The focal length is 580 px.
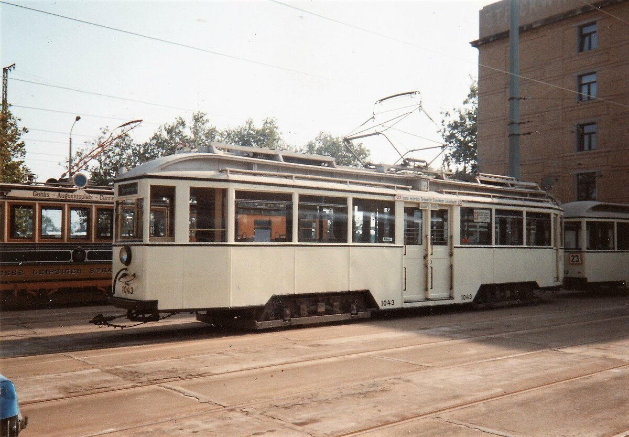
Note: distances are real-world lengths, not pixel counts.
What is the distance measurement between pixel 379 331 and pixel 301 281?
1761 millimetres

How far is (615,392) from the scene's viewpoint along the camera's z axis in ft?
21.2

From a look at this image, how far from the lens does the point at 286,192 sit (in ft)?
35.9

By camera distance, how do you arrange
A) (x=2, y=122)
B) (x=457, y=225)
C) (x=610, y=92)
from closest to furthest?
1. (x=457, y=225)
2. (x=2, y=122)
3. (x=610, y=92)

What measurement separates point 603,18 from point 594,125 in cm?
564

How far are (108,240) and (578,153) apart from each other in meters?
25.7

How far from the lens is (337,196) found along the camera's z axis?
1182 cm

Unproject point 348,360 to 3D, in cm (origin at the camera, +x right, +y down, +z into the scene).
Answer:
(48, 199, 812)

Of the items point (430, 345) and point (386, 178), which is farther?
point (386, 178)

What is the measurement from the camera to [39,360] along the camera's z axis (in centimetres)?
815

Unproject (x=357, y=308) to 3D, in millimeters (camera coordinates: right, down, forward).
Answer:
(916, 1922, 12445)

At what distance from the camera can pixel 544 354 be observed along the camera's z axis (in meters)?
8.61

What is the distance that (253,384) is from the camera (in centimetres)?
667

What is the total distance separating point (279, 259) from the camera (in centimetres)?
1086

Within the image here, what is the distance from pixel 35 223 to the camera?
50.4 feet

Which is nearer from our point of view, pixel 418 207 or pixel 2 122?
pixel 418 207

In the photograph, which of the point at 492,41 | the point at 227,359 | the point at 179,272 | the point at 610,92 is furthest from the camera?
the point at 492,41

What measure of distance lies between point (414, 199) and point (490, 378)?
6.86 meters

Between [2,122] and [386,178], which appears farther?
[2,122]

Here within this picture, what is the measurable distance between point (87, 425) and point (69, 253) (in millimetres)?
11729

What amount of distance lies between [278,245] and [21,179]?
72.5ft

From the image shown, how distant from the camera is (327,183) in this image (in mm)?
11742

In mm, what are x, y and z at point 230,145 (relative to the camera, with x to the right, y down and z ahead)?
(-1565, -1373, 10859)
